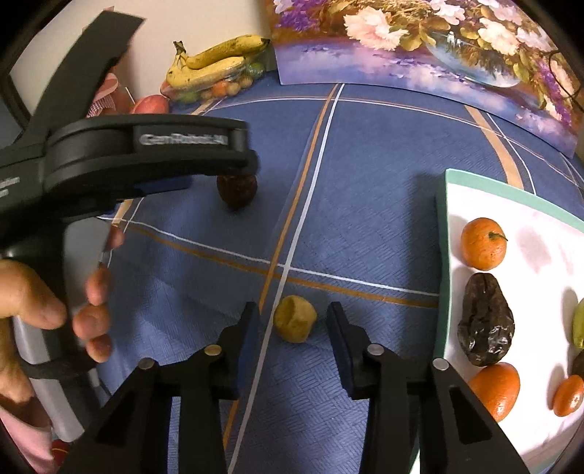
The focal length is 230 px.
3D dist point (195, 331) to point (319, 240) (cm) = 10.7
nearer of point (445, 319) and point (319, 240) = point (445, 319)
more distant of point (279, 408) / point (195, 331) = point (195, 331)
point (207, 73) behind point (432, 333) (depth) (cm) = 15.4
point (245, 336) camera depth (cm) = 8.6
